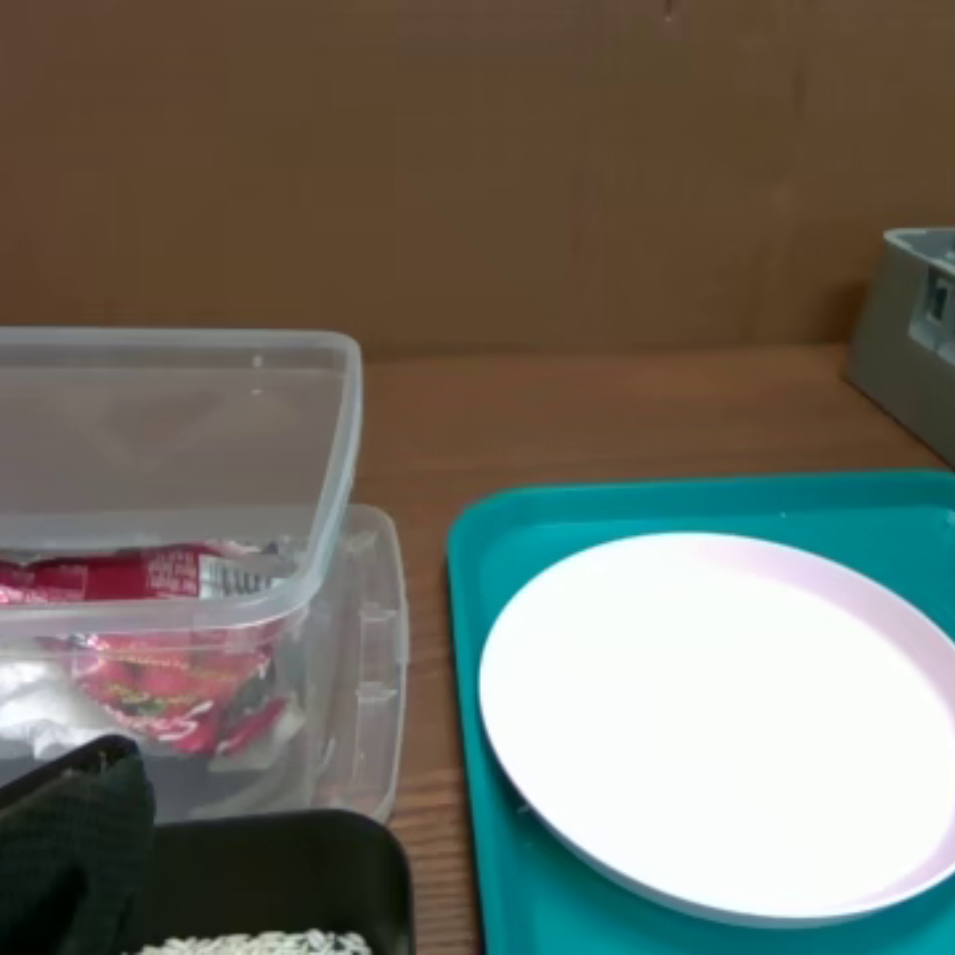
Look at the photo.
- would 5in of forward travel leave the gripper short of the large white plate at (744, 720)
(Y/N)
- Y
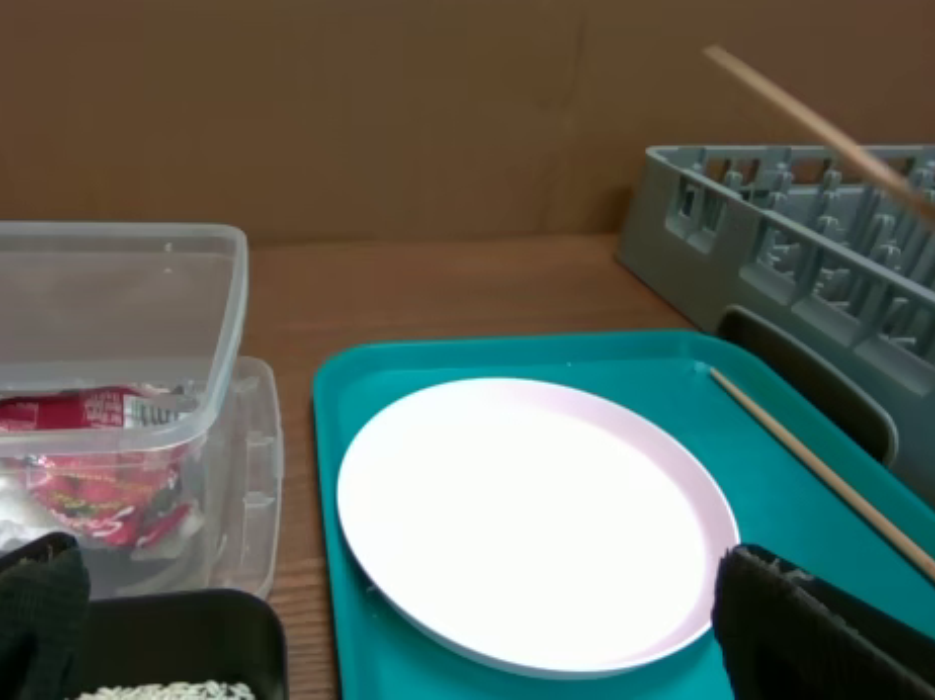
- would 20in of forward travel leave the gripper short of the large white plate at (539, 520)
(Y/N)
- N
